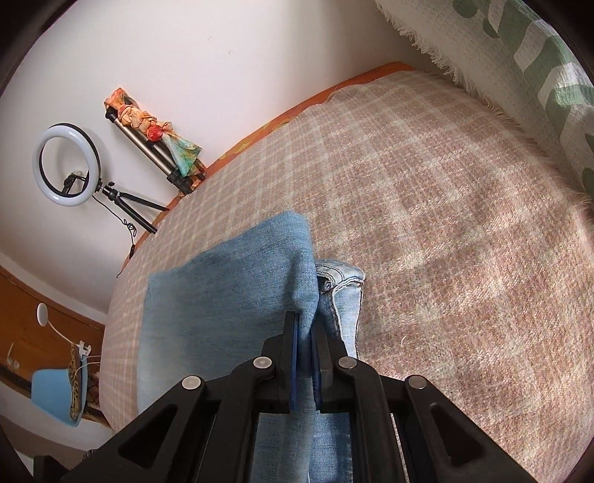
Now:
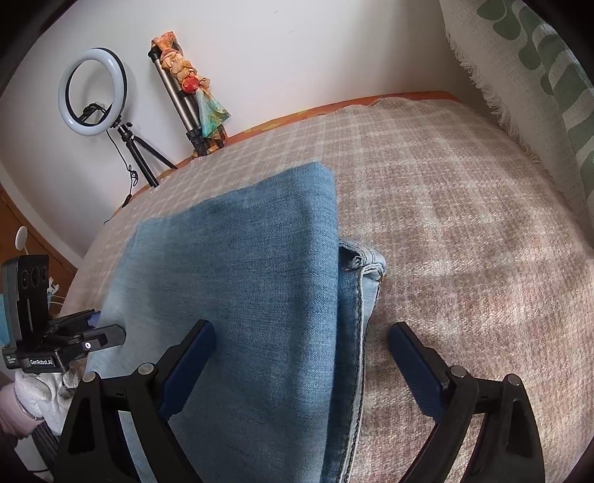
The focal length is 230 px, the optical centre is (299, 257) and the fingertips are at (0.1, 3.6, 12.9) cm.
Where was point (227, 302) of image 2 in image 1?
[245, 336]
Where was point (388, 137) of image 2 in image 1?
[349, 133]
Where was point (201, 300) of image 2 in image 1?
[222, 338]
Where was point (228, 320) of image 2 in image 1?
[249, 349]
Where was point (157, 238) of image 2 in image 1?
[170, 290]
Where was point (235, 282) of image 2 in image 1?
[248, 319]
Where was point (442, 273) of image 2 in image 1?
[416, 264]
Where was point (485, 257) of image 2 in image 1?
[455, 237]
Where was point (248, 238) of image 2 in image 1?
[247, 283]
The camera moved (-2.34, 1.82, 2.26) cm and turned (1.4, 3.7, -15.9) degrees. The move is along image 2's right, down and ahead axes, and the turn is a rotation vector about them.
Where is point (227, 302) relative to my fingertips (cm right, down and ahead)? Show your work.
Match in image 1: (245, 336)
Lens distortion: too large to triangulate
Depth: about 10.9 cm
Right of the camera: about -3.6 cm
Down from the camera: about 2.2 cm
Offset = (right, down, depth) - fingertips = (-3.6, 2.2, 10.9) - (0.1, 3.6, 12.9) = (-3.7, -1.4, -2.0) cm
Would the fingertips close on that exact spot? no
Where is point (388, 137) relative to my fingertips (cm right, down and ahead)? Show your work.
Match in image 1: (349, 133)
Lens distortion: too large to triangulate
Depth: about 23.2 cm
Right of the camera: about 10.7 cm
Down from the camera: about -14.3 cm
Offset = (right, down, depth) - fingertips = (10.7, -14.3, 23.2) - (0.1, 3.6, 12.9) = (10.6, -17.9, 10.3) cm
Would the fingertips close on that exact spot? no
